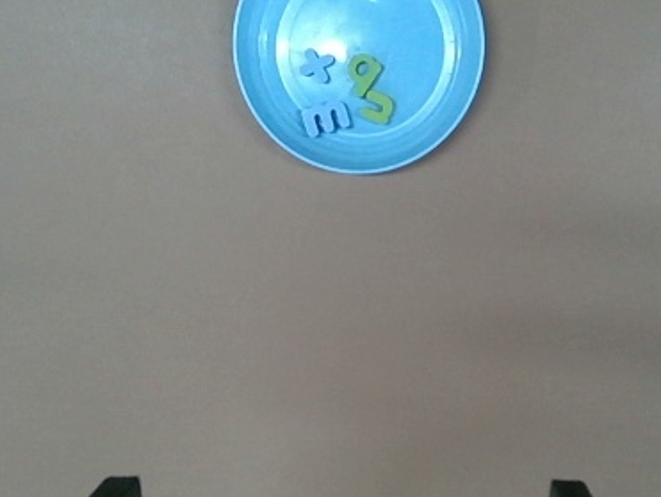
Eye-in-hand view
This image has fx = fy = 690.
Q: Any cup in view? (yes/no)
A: no
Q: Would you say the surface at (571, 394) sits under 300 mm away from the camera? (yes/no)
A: no
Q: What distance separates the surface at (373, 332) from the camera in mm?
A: around 614 mm
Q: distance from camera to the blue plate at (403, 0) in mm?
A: around 552 mm
